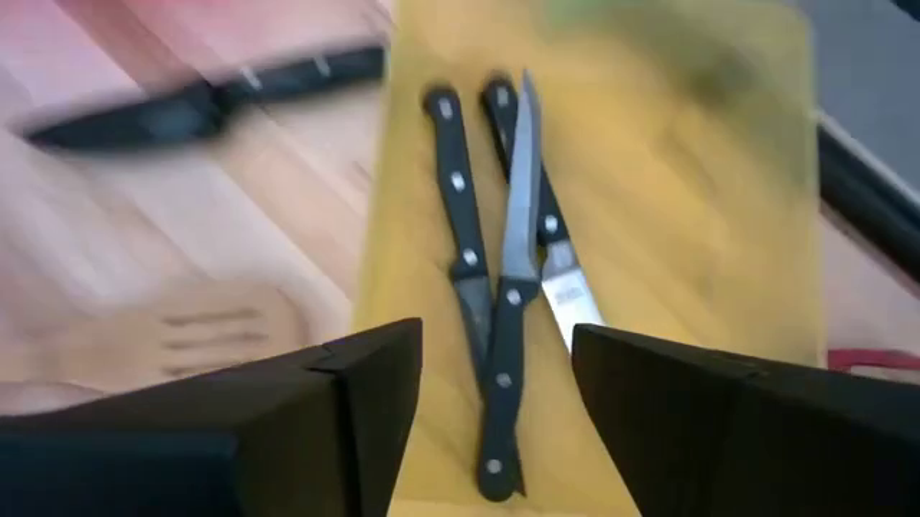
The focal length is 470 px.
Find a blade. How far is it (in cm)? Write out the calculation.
Location: (567, 289)
Opposite edges: (549, 302), (588, 287)
Apparent size = sqrt((588 - 549)^2 + (302 - 287)^2) = 42 px
Actual size ≈ 2.1 cm
Depth = focal length * actual size / apparent size = 470 * 2.1 / 42 = 23.5 cm
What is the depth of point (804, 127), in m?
0.226
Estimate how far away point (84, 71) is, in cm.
25.6
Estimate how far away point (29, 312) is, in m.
0.231
